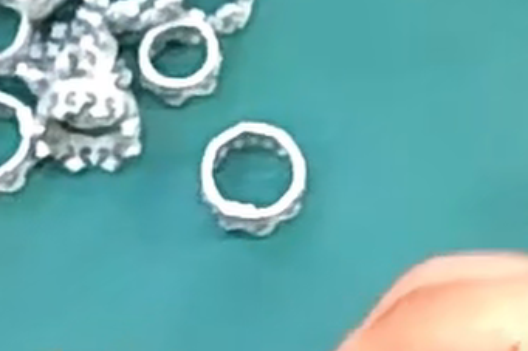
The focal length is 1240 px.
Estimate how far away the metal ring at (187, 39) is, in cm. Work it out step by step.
Edges: (181, 15), (181, 104)
Actual span ≈ 2.5 cm
Span in the image = 104 - 15 = 89 px
Distance = focal length × actual span / span in the image = 1240 × 2.5 / 89 = 34.8 cm
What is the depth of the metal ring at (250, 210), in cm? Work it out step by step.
Edges: (255, 121), (255, 237)
Actual span ≈ 3.1 cm
Span in the image = 237 - 121 = 116 px
Distance = focal length × actual span / span in the image = 1240 × 3.1 / 116 = 33.1 cm
